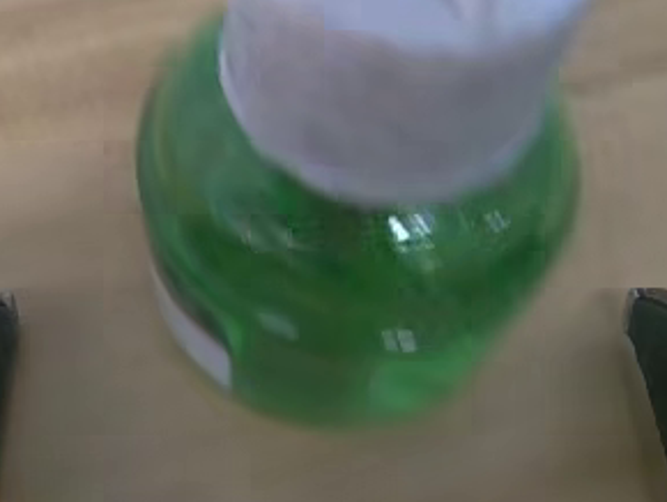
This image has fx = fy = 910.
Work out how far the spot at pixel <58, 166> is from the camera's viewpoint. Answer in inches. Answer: roughly 4.4 inches
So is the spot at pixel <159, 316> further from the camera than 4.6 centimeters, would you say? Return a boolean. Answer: true
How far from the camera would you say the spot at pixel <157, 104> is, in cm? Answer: roughly 8.2 centimeters
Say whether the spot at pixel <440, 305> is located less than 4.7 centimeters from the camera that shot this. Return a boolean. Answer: false
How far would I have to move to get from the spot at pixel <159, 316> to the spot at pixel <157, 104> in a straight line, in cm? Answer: roughly 3.0 centimeters
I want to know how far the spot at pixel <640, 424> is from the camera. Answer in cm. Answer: roughly 10.4 centimeters
